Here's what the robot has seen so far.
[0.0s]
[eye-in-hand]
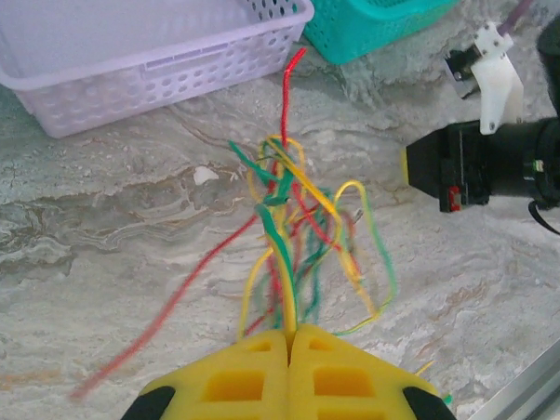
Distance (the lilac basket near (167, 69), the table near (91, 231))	143 mm
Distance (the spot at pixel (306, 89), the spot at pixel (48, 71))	247 mm
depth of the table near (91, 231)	289 mm
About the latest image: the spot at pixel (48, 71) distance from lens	329 mm
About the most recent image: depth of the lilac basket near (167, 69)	292 mm
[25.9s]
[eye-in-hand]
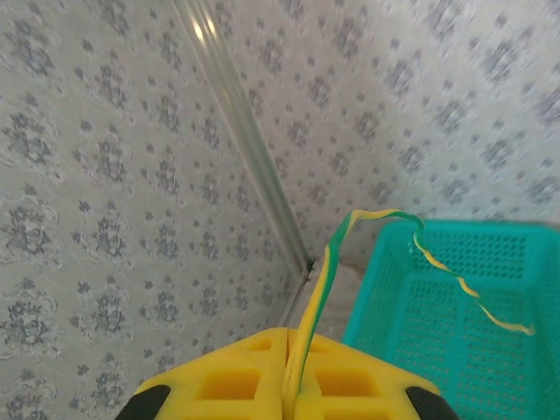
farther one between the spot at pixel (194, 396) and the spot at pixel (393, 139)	the spot at pixel (393, 139)
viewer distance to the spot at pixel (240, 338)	632 mm
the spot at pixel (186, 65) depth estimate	519 mm
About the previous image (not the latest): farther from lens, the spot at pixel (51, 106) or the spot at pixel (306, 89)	the spot at pixel (306, 89)
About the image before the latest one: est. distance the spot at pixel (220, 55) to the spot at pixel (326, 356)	294 mm
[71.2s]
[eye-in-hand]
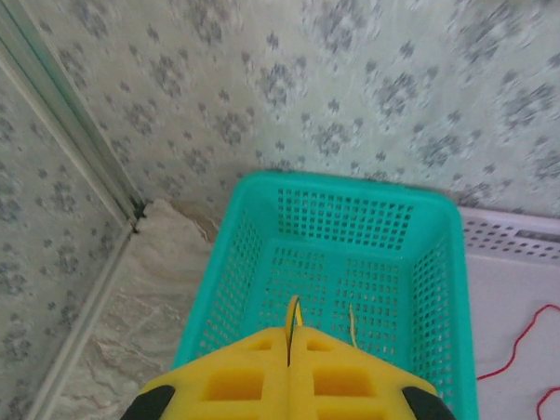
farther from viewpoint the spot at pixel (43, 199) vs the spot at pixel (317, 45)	the spot at pixel (43, 199)
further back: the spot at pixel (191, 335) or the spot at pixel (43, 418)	the spot at pixel (43, 418)
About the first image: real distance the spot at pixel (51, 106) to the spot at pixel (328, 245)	247 mm
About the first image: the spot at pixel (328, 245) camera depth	332 mm
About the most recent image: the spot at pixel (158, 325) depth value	459 mm
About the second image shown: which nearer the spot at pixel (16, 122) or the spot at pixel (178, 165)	the spot at pixel (16, 122)
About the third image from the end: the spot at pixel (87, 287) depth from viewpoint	273 mm
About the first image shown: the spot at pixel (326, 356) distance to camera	74 mm
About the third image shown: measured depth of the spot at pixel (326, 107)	372 mm
